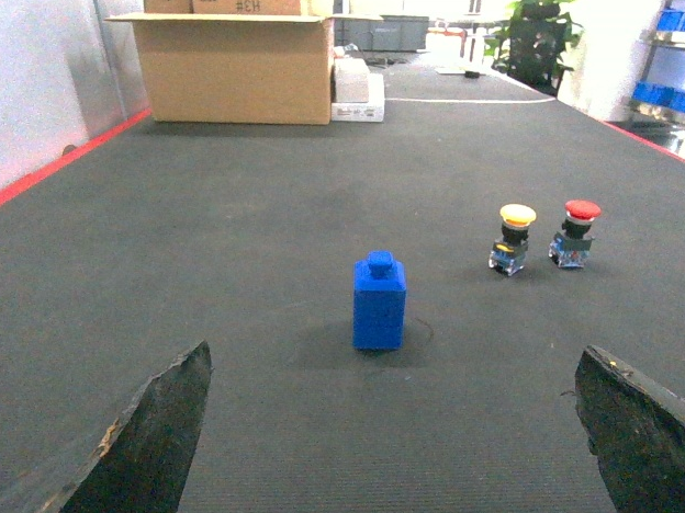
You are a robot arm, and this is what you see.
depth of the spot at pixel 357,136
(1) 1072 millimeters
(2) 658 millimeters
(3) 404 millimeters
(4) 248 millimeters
(1)
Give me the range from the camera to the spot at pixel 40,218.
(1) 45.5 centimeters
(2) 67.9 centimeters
(2)
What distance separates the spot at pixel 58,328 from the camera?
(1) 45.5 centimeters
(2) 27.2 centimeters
(1)
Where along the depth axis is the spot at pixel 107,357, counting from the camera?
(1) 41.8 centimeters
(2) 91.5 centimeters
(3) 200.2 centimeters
(1)
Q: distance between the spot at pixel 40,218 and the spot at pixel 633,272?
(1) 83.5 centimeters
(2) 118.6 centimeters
(1)
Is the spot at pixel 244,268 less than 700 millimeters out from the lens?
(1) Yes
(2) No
(1)
